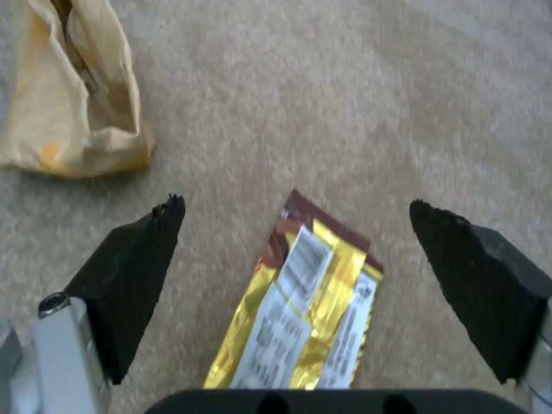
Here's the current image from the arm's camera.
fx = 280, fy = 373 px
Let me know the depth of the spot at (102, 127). Looking through the camera, the spot at (102, 127) is about 15.1 cm away.
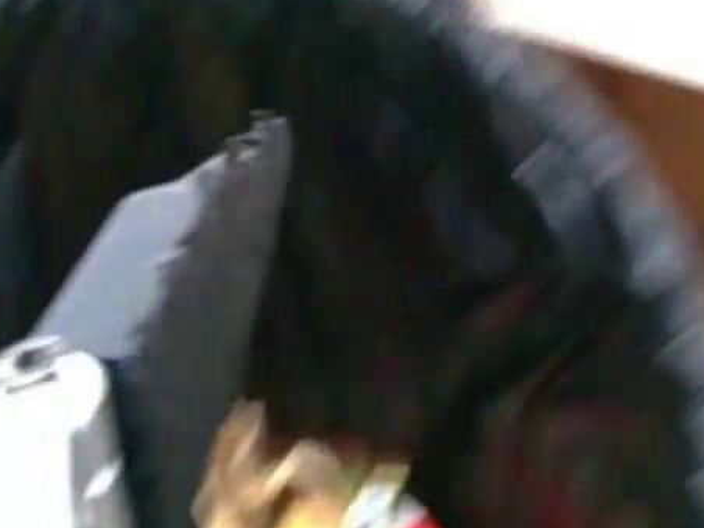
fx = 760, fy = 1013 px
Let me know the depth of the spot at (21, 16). Looking through the camera, the spot at (21, 16) is about 26.4 cm away.
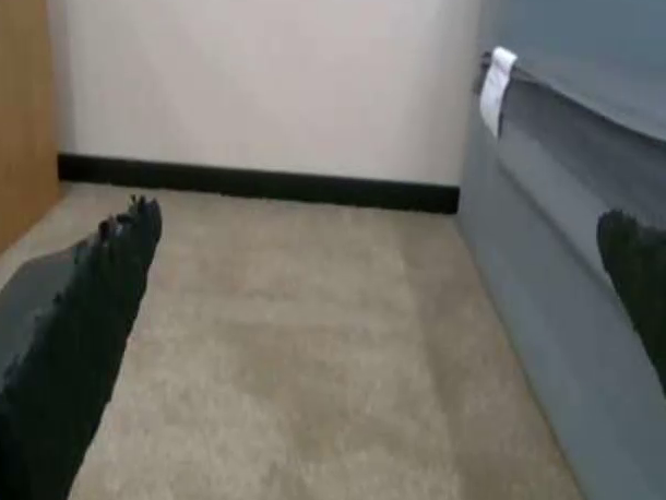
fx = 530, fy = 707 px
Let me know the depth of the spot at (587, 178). Looking through the camera, the spot at (587, 178) is about 52.4 cm away.
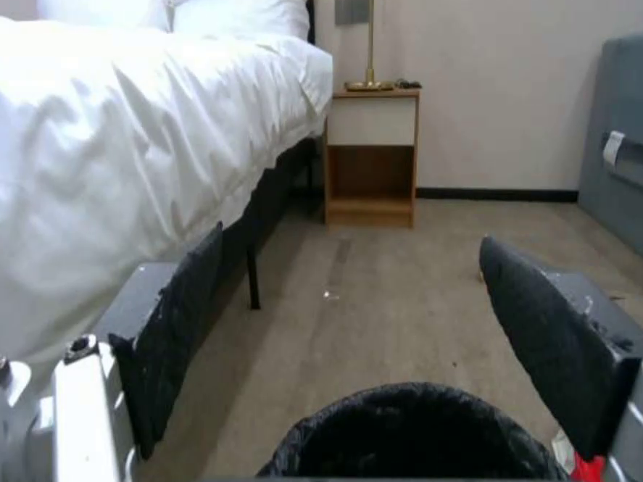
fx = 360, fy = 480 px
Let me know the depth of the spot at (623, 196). Looking through the camera, the spot at (623, 196) is about 140.3 cm away.
